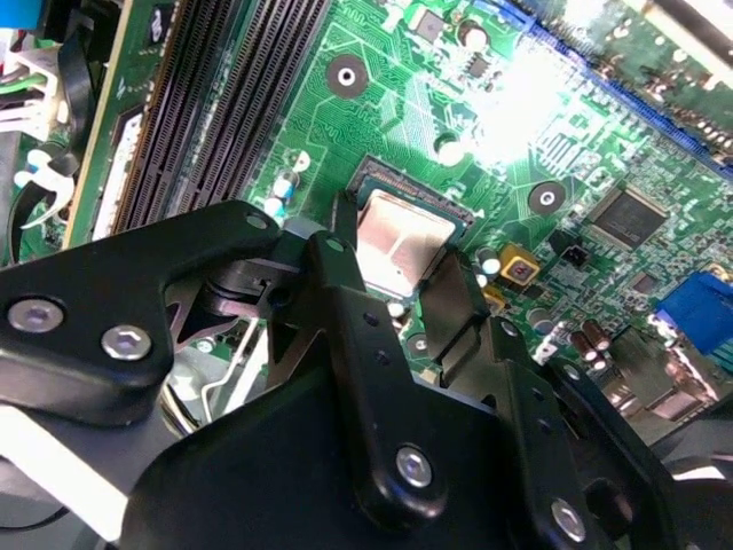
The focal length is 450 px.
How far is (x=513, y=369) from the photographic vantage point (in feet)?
0.330

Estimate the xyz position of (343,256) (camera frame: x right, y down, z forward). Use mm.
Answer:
(-5, -4, 111)

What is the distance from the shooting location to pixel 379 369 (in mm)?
78

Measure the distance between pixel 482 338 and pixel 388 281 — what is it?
0.165 feet

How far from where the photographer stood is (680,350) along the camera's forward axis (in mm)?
180

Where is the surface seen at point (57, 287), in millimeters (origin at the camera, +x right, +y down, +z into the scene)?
(-46, 2, 68)

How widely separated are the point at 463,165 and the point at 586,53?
0.047m

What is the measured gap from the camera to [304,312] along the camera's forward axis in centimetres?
10.1

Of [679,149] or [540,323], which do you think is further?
[540,323]

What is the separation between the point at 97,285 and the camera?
2.80 inches

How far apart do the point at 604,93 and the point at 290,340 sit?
0.113 meters

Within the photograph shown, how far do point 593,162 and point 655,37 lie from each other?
0.283ft

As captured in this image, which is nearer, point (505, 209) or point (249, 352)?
point (505, 209)

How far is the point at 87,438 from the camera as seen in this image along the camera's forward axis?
6.1 cm

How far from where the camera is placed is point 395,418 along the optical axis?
0.228ft

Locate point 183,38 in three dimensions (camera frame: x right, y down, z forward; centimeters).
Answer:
(-4.8, -6.1, 11.8)

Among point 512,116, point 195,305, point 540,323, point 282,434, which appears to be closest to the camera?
point 282,434

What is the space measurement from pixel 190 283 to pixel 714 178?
0.160 m

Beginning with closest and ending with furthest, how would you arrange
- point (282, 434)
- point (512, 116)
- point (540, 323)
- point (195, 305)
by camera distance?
point (282, 434)
point (195, 305)
point (512, 116)
point (540, 323)

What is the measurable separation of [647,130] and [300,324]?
12.0 cm

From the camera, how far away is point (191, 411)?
0.204m

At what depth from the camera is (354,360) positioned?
0.077m

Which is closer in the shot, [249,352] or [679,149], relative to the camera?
[679,149]
